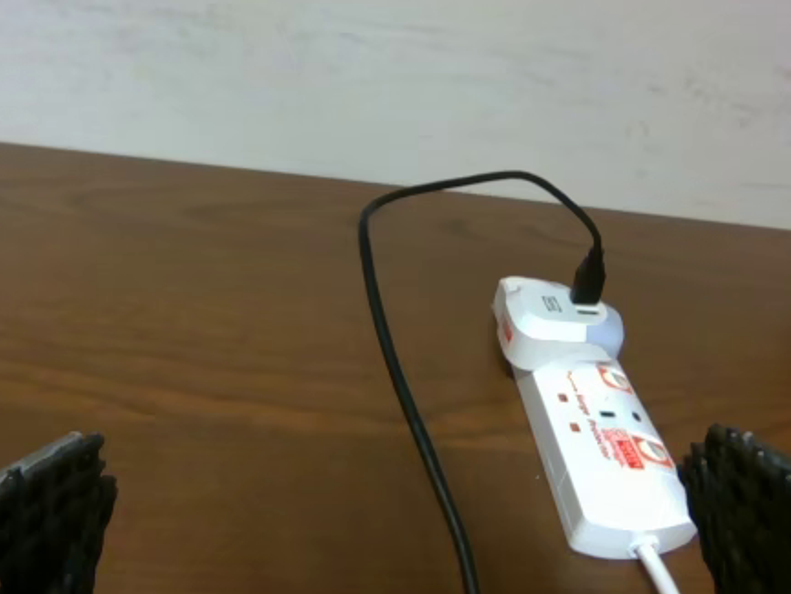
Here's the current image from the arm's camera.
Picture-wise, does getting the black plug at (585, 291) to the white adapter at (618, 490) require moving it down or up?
Down.
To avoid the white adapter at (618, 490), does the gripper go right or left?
Left.
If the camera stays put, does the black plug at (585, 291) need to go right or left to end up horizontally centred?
Left.
